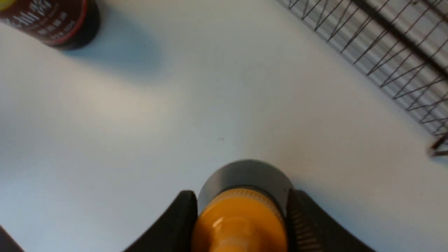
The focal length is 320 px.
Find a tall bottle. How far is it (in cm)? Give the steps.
Location: (60, 21)
Opposite edges: (6, 24), (99, 24)
Size in the image = 99 - 6 = 93 px
Actual size ≈ 8.1 cm
Distance = focal length * actual size / size in the image = 320 * 8.1 / 93 = 27.9 cm
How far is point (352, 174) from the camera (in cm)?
28.3
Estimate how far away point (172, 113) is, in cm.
30.3
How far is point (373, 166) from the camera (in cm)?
28.1
